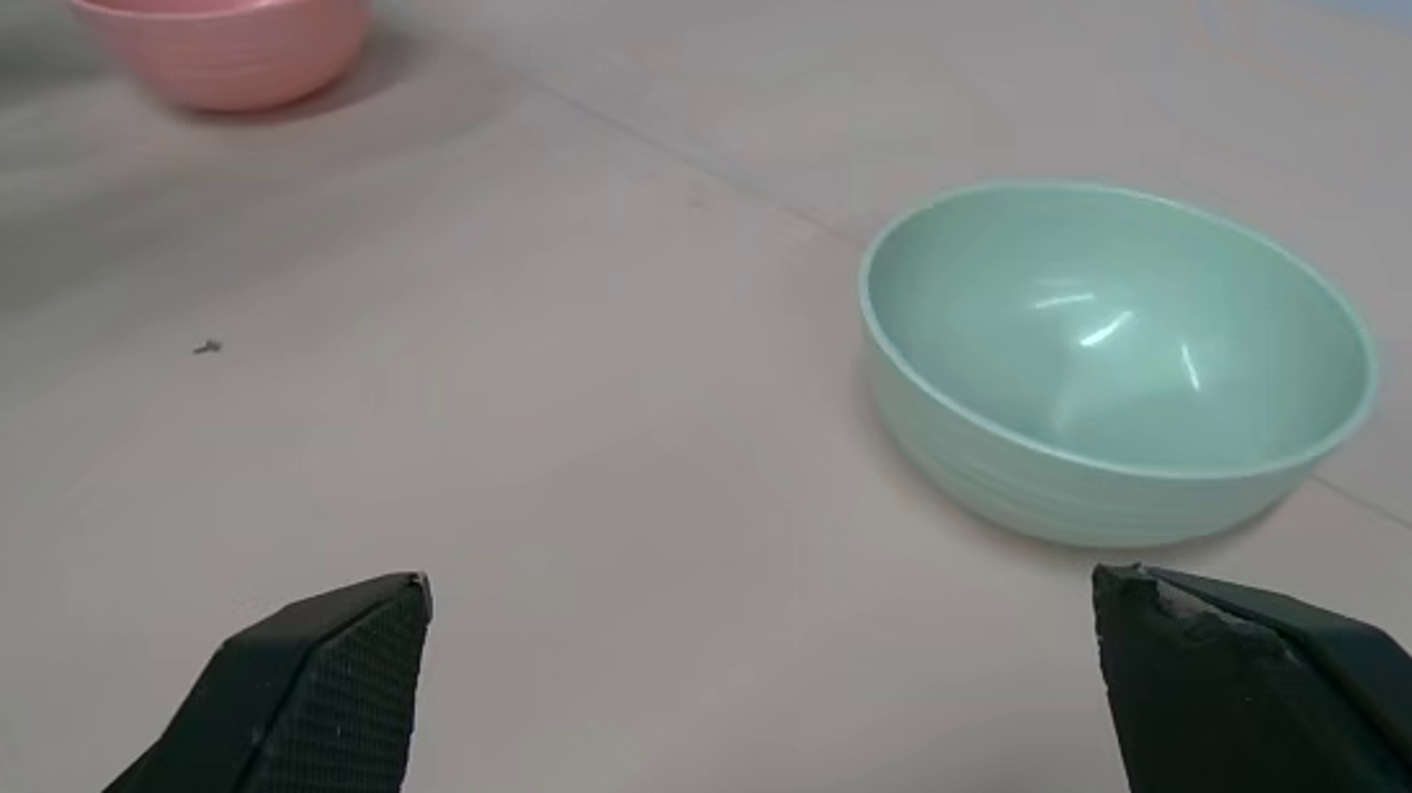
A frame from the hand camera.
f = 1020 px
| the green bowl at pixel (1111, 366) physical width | 11.7 cm |
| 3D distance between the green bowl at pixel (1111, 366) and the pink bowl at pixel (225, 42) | 34.0 cm |
